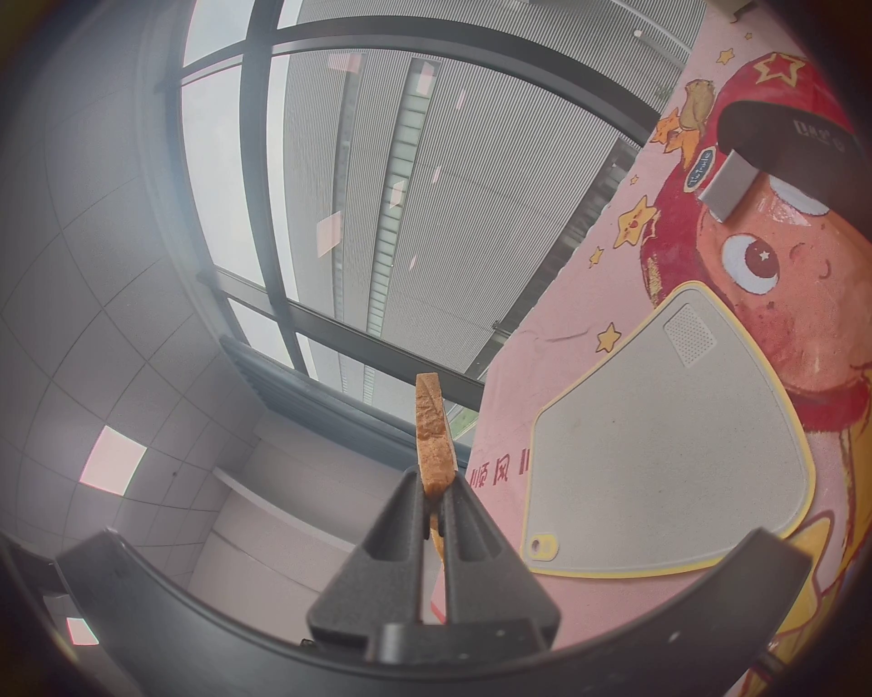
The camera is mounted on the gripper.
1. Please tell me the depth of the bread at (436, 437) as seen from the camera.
0.09 m.
